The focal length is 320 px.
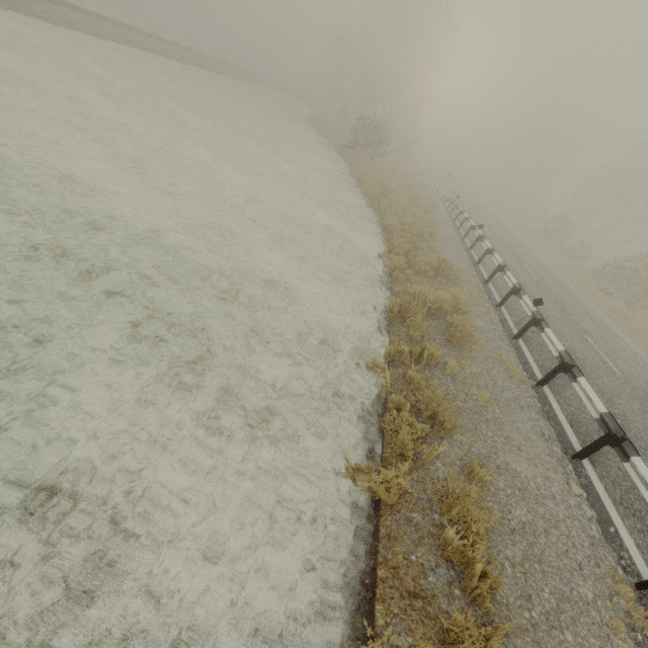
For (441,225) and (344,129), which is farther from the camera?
(344,129)

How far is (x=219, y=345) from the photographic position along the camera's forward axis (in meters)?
5.56

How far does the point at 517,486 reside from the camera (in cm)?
497

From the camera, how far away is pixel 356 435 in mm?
4984

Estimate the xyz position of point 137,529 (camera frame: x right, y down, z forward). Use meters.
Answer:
(-1.86, 2.04, 3.23)

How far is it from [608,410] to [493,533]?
3860 millimetres

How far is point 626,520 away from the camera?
508cm

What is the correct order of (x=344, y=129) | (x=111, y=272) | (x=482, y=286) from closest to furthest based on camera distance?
(x=111, y=272)
(x=482, y=286)
(x=344, y=129)

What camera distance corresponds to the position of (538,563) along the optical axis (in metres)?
4.07

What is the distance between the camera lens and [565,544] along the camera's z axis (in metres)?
4.48

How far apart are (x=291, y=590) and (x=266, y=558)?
14.9 inches

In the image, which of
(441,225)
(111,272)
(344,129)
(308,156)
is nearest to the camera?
(111,272)

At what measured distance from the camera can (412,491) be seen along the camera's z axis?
4.24 metres

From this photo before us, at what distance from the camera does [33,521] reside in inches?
118

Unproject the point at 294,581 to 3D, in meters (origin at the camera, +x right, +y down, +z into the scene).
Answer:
(-0.31, 2.65, 3.33)

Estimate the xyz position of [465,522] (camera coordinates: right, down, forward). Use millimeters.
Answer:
(1776, 2502, 4074)

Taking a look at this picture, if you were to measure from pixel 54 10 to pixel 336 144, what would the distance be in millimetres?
20459

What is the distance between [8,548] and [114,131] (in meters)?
13.3

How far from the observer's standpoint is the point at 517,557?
13.2 ft

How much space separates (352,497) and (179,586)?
2072mm

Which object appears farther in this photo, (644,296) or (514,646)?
(644,296)

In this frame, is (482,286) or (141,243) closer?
(141,243)
